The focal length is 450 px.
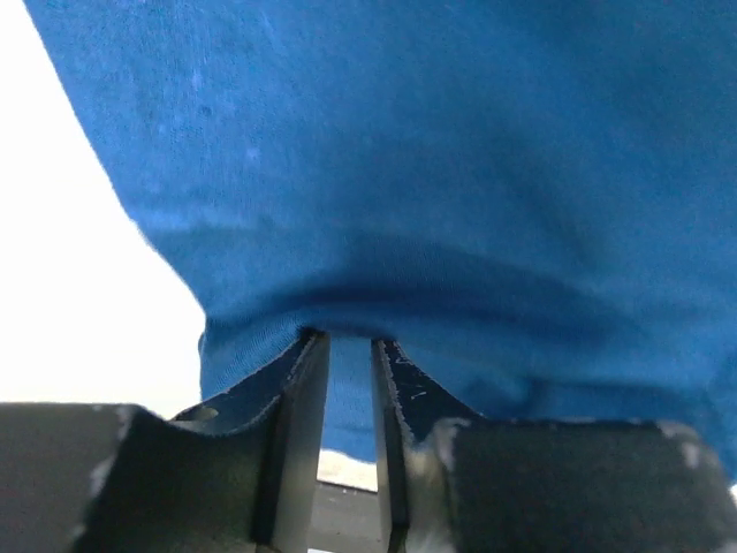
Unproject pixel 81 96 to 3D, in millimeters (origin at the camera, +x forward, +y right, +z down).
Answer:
(106, -68, -44)

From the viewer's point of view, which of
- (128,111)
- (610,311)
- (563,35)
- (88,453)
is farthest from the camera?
(610,311)

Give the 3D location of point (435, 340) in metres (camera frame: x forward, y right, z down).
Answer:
(0.147, 0.023, 0.020)

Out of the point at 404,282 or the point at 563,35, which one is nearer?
the point at 563,35

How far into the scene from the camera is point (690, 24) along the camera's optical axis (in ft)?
0.27

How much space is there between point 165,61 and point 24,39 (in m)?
0.03

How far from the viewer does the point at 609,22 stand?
8.5cm

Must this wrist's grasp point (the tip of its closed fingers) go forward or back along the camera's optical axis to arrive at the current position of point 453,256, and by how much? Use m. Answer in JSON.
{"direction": "back", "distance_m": 0.023}

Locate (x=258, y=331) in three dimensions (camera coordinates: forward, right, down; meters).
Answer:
(0.155, -0.037, 0.018)

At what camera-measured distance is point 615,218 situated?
0.11 meters

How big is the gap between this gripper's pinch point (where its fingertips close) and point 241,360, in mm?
45

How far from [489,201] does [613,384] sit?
84 millimetres

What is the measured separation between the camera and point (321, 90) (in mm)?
101

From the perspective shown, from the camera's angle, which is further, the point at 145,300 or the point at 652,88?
the point at 145,300

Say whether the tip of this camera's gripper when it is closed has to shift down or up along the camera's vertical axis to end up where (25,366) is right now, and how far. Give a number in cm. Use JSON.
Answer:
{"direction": "down", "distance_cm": 2.1}

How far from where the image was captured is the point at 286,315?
0.15 metres

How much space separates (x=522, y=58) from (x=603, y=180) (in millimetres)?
37

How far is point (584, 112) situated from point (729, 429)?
137mm

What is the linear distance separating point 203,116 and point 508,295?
0.315ft

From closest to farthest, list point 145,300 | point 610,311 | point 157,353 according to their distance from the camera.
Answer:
point 610,311 < point 145,300 < point 157,353

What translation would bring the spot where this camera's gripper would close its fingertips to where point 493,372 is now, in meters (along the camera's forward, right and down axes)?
(0.007, 0.050, 0.015)

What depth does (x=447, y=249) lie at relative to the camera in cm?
12.6

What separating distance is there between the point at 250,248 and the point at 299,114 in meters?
0.04

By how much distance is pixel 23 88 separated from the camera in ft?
0.34

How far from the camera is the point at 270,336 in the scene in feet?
0.51

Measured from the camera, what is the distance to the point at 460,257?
12.7 cm

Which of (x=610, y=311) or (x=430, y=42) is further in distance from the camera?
(x=610, y=311)
